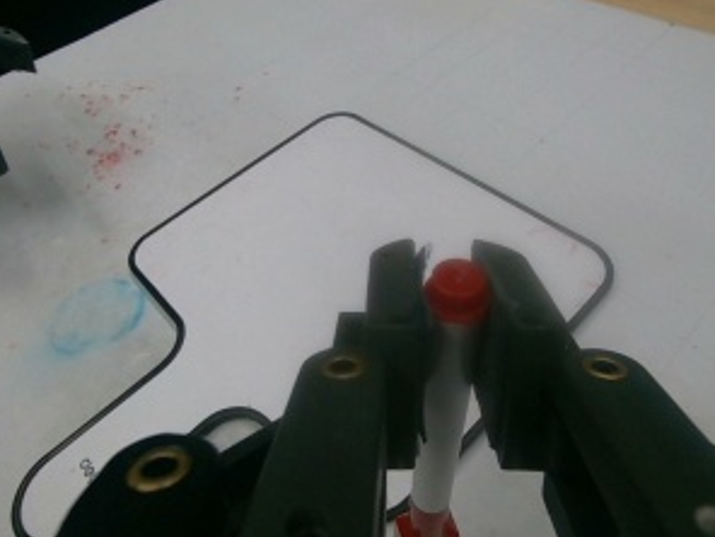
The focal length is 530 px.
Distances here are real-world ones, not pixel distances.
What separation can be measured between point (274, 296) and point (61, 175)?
0.645ft

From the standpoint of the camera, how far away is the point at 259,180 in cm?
31.2

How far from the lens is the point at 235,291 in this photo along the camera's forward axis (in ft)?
0.86

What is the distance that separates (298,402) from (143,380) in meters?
0.20

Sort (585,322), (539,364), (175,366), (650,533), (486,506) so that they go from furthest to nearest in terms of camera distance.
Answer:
(175,366)
(585,322)
(486,506)
(539,364)
(650,533)

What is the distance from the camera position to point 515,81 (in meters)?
0.33

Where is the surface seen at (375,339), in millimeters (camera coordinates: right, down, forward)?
(3, 11, 78)

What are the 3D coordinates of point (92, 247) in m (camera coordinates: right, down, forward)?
(-0.147, -0.012, 0.306)

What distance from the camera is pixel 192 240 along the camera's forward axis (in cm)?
29.0

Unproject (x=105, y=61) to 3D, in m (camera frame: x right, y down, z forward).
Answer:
(-0.204, -0.168, 0.442)

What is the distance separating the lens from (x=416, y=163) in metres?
0.30

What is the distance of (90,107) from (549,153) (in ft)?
1.08

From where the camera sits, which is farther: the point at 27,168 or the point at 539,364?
the point at 27,168

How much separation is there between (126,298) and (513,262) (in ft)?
0.77

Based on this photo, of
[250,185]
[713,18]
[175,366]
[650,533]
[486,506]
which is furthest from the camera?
[713,18]

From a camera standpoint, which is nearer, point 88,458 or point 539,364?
point 539,364

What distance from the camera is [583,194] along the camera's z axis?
0.26 meters

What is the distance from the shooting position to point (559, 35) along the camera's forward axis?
1.175 ft

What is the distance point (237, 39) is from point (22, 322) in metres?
0.27

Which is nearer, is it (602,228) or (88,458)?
(88,458)

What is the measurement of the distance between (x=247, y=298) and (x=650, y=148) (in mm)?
229

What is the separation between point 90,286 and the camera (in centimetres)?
28.8

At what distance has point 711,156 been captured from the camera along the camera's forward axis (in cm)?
26.5
